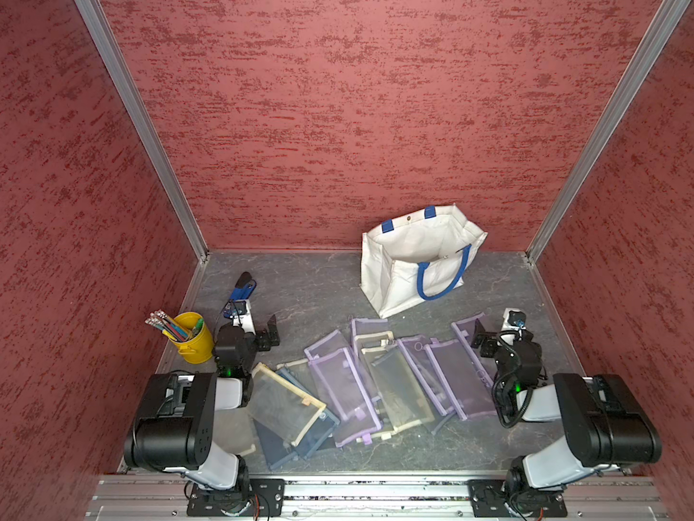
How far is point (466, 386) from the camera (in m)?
0.92
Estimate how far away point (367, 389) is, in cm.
87.5
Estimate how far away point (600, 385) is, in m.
0.54
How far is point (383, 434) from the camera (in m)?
0.83
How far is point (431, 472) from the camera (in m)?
0.80
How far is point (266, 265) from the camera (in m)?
1.19
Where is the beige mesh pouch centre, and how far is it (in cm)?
(404, 403), 85.0 cm
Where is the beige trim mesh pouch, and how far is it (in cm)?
(287, 411), 88.4 cm
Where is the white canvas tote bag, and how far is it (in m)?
(426, 253), 1.144 m
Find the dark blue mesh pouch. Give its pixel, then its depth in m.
(279, 453), 0.806 m
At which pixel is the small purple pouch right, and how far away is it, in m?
(464, 329), 1.022 m
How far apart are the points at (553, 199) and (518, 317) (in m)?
0.53
